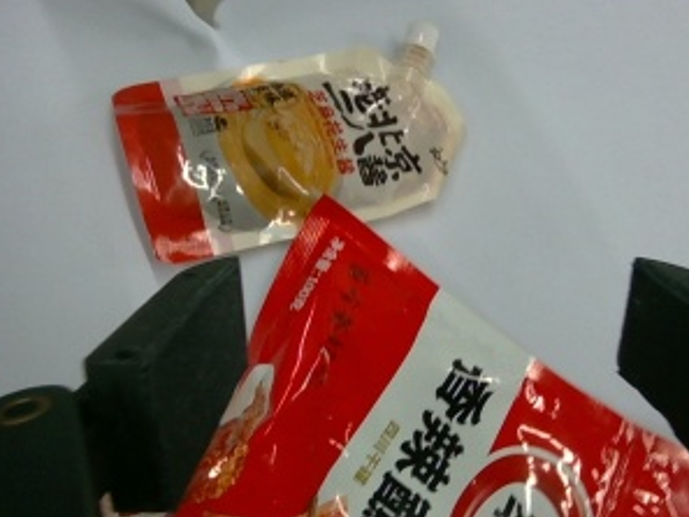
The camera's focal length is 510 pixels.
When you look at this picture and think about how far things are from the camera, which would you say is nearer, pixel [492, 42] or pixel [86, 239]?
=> pixel [86, 239]
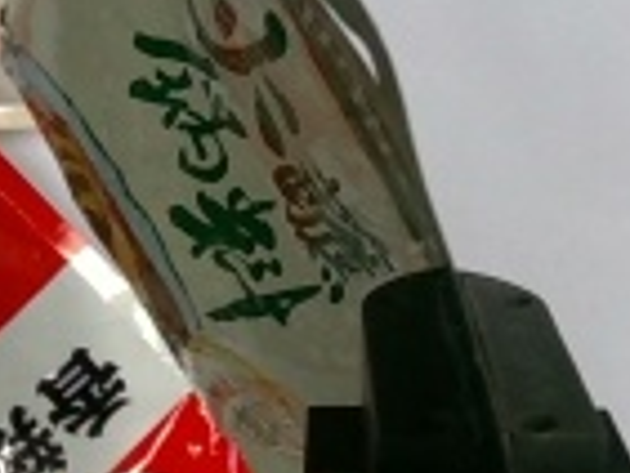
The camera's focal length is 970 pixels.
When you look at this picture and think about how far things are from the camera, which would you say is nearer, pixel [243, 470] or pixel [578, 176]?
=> pixel [243, 470]
